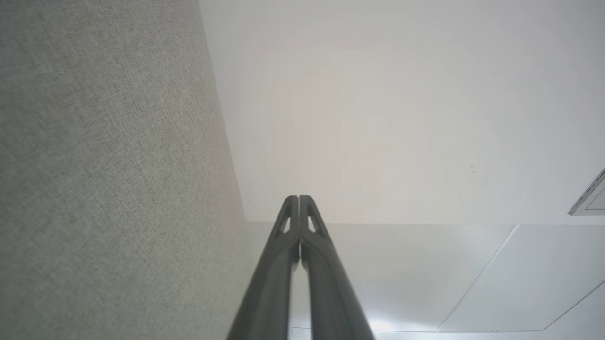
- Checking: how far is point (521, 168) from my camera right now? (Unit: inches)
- 24.4 in.
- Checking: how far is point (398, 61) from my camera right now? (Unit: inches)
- 20.1 in.
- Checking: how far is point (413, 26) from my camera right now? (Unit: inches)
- 18.5 in.
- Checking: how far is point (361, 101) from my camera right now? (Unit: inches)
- 22.4 in.
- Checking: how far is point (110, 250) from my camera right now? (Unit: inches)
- 6.0 in.
